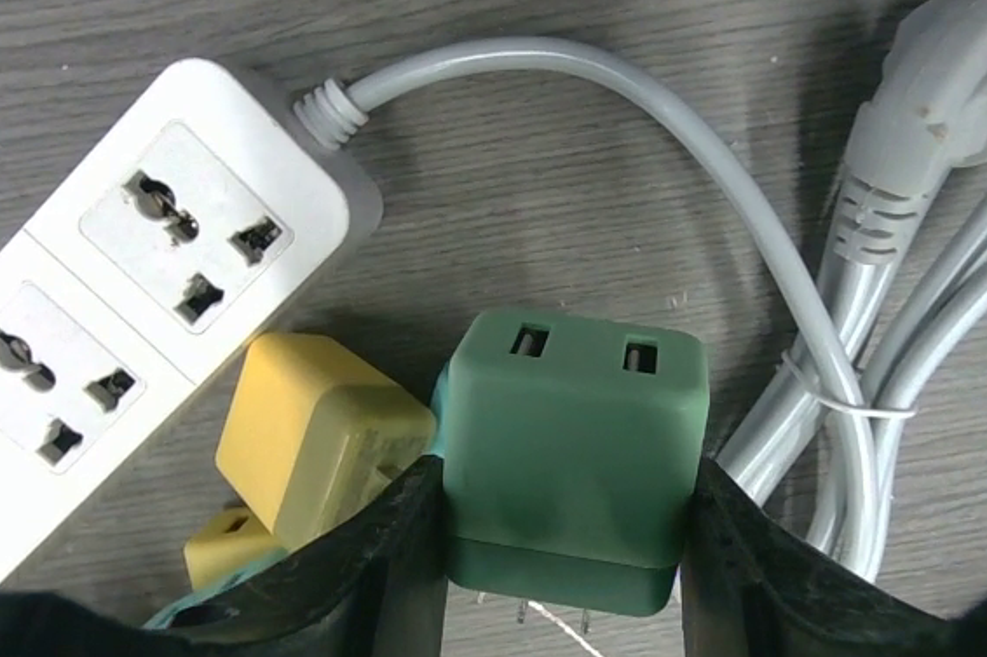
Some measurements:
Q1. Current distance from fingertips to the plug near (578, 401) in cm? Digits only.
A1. 4.0

